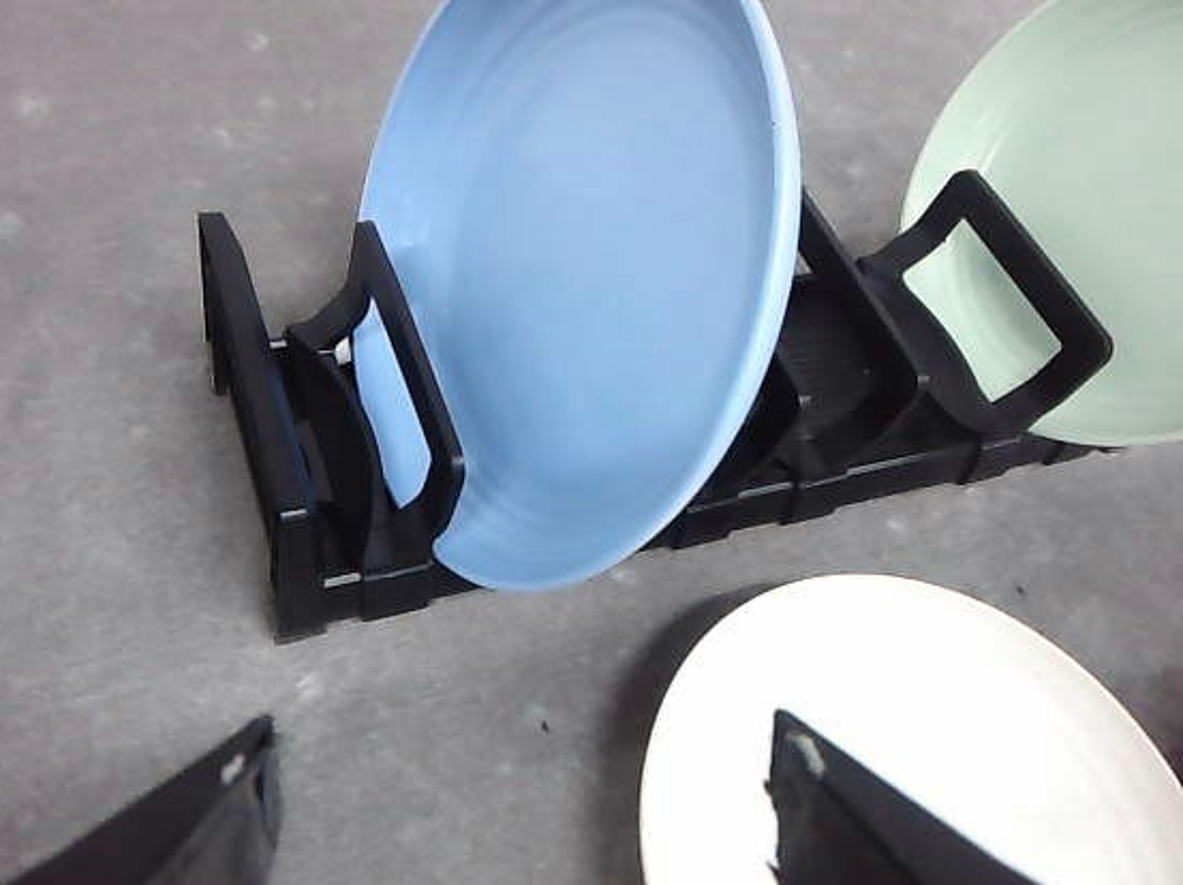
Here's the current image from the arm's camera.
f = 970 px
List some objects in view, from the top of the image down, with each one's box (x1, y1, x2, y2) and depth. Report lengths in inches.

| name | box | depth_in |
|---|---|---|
| light blue plate | [355, 0, 800, 590] | 12.2 |
| light green plate | [903, 0, 1183, 447] | 16.9 |
| black dish rack | [199, 171, 1112, 639] | 15.6 |

